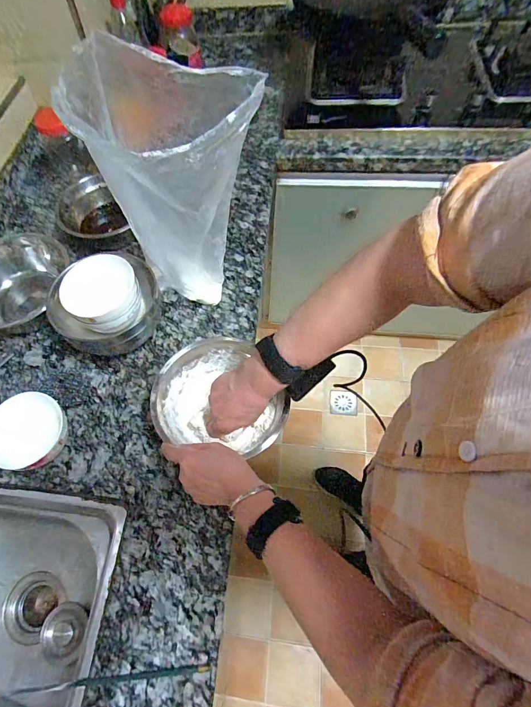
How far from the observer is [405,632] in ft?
0.800

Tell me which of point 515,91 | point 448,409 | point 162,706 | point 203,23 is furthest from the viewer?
point 203,23

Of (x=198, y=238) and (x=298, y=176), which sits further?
(x=298, y=176)

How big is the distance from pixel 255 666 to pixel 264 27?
76.51 inches

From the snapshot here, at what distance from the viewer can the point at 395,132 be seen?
35.96 inches

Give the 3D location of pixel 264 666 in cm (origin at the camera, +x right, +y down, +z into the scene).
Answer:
(-0.9, 94.8, 95.1)

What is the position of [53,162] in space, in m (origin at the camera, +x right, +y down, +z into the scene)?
(-0.524, -0.456, 0.836)

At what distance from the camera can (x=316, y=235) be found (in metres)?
1.082

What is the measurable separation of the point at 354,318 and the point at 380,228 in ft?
2.546

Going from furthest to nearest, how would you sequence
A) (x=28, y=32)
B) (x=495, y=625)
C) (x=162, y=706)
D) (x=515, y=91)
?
(x=515, y=91) > (x=28, y=32) > (x=162, y=706) > (x=495, y=625)

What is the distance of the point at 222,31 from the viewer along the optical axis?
1.194 metres

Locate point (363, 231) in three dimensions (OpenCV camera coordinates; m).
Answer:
(0.258, -0.330, 1.062)

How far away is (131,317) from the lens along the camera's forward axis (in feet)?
1.777

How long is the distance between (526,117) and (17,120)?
1.229 meters

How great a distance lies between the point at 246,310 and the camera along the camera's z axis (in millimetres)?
655

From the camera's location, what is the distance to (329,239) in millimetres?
1090

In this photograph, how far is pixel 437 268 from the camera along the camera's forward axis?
0.941 ft

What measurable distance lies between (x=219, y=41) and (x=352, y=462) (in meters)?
1.443

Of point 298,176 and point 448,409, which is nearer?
point 448,409

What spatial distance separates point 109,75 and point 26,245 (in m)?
0.375

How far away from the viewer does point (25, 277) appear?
658 millimetres

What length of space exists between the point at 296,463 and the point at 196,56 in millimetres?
1240

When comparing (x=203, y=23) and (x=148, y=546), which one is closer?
(x=148, y=546)
